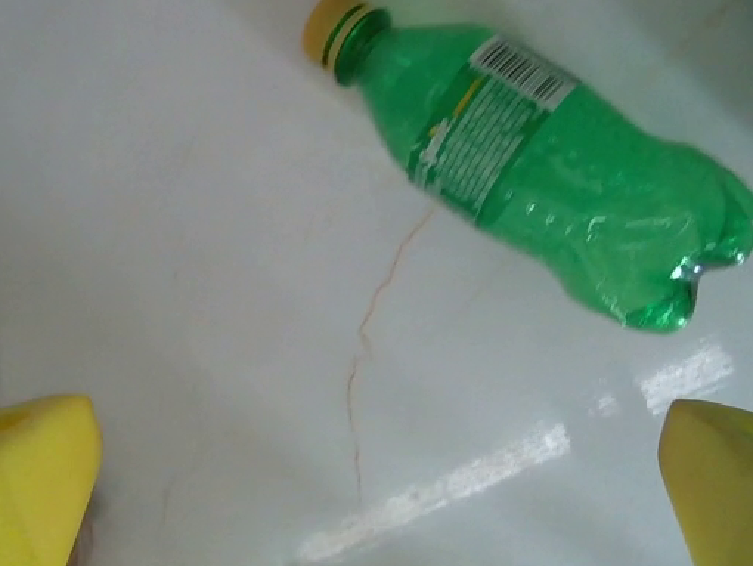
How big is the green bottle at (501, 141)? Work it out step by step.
Physical size ≈ 16.0 cm
Opposite edges: (306, 23), (709, 268)
Apparent size = √((709 − 306)² + (268 − 23)²) = 472 px
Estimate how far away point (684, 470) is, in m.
0.088
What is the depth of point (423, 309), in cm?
25.0
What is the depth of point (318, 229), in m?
0.253
